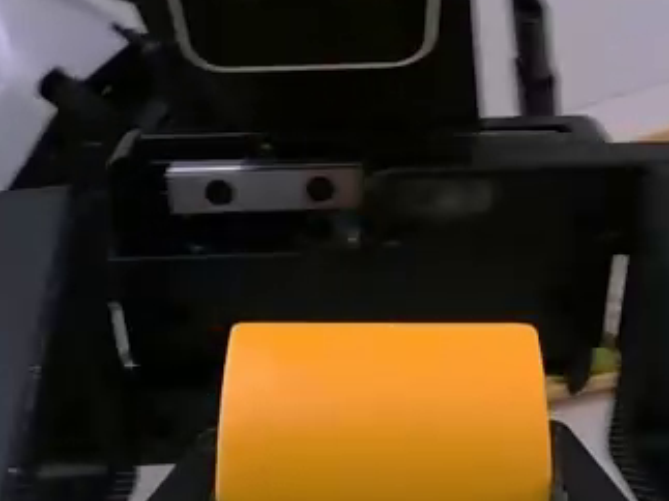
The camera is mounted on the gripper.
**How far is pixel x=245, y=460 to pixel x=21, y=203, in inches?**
about 3.1 in

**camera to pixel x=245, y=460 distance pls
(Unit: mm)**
about 79 mm

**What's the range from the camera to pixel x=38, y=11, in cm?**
about 25.0 cm

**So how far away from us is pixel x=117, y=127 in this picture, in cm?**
about 23.8 cm

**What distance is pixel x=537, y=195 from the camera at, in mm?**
about 146 mm

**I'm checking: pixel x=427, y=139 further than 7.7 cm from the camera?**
yes

